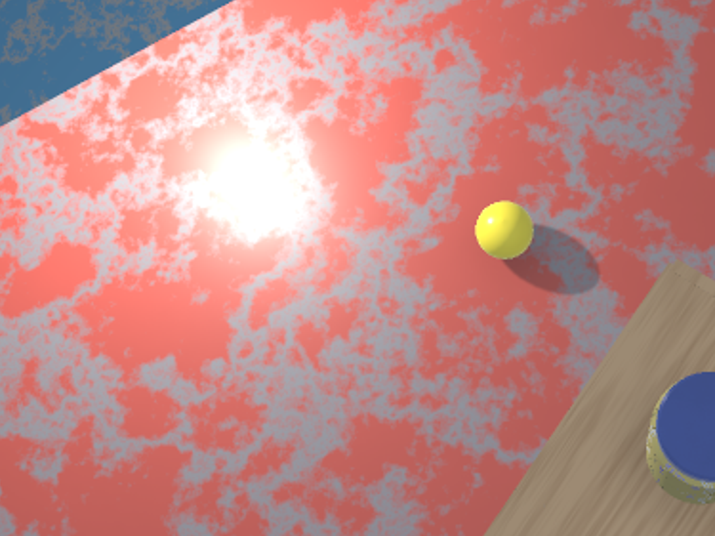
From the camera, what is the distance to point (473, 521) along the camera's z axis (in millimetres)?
1241

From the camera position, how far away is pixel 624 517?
2.524 ft

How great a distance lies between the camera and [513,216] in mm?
1269

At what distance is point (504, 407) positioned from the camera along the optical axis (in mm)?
1272

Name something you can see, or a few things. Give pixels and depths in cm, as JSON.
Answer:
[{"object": "jar", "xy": [706, 437], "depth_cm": 65.6}, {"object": "ball", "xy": [504, 229], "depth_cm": 126.6}]

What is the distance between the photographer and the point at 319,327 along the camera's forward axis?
1348mm

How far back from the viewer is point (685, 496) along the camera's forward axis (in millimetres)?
732

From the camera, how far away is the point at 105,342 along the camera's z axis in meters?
1.40

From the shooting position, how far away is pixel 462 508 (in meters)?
1.25
